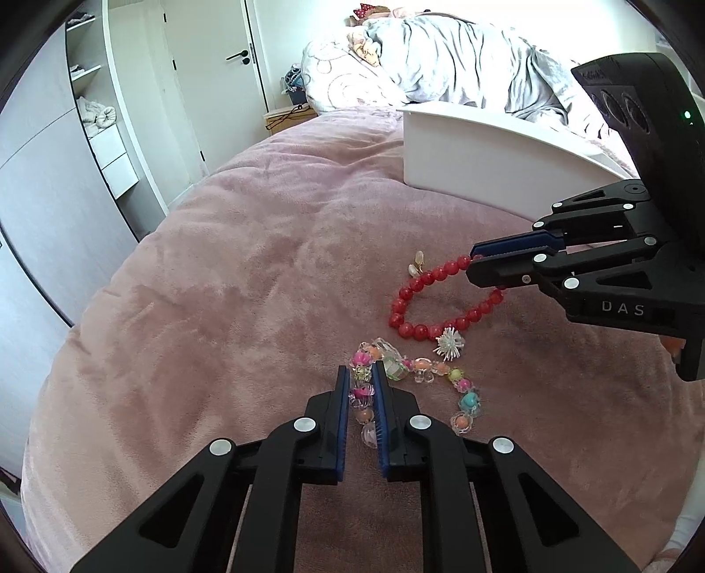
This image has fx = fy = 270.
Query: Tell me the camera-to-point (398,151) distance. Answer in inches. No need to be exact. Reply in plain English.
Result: Around 15 inches.
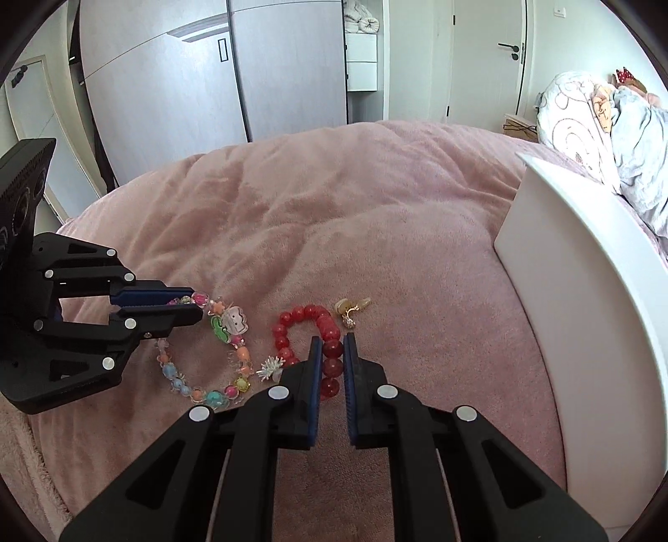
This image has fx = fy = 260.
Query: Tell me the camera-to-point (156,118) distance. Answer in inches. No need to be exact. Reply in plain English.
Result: Around 37 inches.
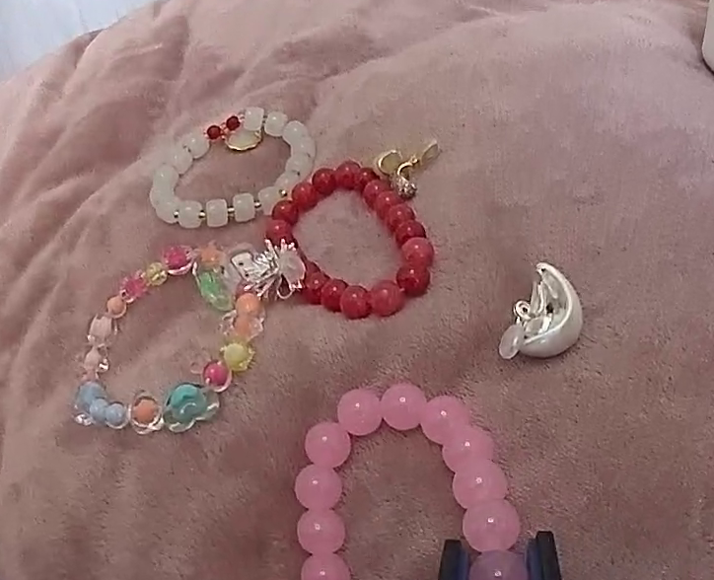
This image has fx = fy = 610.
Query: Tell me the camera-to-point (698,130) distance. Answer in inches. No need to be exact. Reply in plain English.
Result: Around 8 inches.
